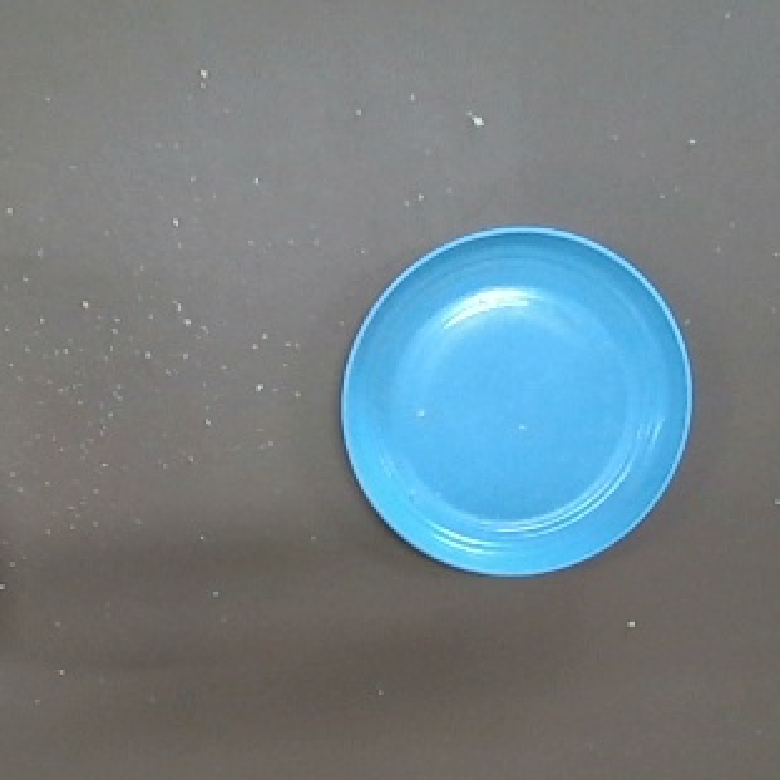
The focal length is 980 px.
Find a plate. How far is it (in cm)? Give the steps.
Pixel: (517, 384)
Edges: (342, 402), (690, 402)
Size in the image = 690 - 342 = 348 px
Real size ≈ 19.8 cm
Depth = focal length × real size / size in the image = 980 × 19.8 / 348 = 55.8 cm
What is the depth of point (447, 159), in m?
0.549
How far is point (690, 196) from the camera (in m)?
0.553
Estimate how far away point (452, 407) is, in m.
0.567
